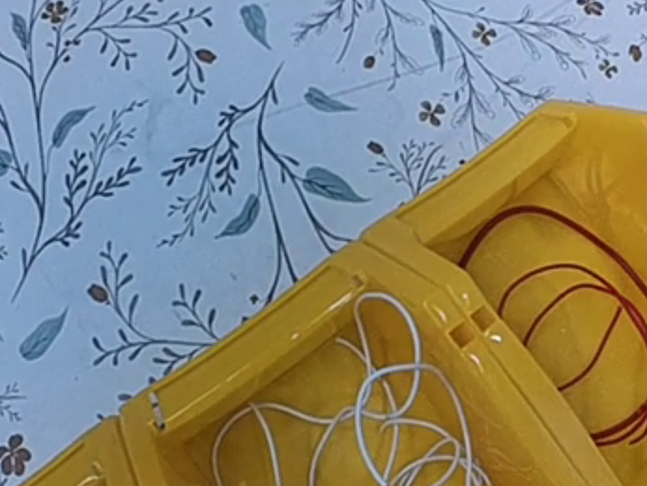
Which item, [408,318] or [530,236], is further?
[530,236]

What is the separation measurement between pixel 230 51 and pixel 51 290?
0.151m

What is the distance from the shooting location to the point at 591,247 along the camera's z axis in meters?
0.296

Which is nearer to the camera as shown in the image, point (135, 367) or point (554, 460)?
point (554, 460)

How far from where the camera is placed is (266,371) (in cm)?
23.6

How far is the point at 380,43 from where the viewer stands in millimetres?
327

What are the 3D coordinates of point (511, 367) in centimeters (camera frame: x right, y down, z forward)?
(6.2, 4.1, 20.2)

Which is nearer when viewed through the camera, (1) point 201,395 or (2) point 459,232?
(1) point 201,395

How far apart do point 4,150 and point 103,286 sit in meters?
0.094

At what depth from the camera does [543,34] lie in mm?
336

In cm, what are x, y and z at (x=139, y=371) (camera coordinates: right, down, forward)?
(-8.2, 5.7, 27.2)

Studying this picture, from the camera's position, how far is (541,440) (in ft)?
0.642

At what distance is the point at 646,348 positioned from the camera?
283 mm

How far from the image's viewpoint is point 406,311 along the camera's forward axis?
0.712 ft

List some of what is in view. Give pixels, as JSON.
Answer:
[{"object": "red cable", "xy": [610, 335]}, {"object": "white cable", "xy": [423, 466]}]

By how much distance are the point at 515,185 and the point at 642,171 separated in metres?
0.057

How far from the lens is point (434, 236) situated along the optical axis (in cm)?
25.2

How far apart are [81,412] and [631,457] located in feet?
0.841
